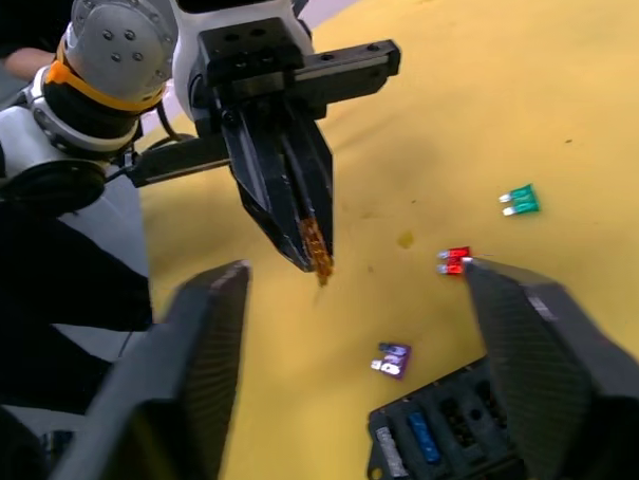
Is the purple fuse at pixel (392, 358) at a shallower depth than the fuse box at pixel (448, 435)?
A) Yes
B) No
B
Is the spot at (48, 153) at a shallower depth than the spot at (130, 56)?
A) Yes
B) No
B
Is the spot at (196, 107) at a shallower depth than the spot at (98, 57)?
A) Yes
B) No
A
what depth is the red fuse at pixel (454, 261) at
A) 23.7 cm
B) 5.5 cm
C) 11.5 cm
A
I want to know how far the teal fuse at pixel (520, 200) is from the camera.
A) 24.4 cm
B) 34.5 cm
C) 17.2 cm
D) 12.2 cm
A
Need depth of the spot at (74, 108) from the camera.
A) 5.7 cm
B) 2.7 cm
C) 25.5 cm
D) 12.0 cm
C
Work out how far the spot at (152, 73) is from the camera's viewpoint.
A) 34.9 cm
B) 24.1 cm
B
